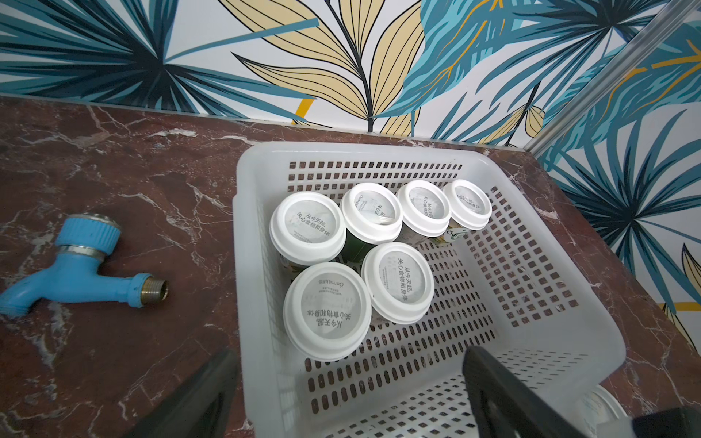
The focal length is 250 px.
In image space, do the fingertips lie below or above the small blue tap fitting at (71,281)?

below

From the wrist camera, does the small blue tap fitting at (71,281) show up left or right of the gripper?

left

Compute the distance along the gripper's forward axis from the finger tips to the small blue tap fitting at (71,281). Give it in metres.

about 0.095 metres

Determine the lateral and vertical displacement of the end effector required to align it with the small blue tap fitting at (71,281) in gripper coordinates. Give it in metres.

0.229 metres to the left, then 0.047 metres down

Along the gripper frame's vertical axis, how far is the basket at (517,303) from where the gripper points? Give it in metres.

0.151 metres down

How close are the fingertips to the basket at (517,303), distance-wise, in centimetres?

about 32.0 centimetres

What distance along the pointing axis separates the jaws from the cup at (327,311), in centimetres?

about 8.2 centimetres

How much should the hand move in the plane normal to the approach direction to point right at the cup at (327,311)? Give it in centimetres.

1.8 centimetres to the left, then 6.4 centimetres down

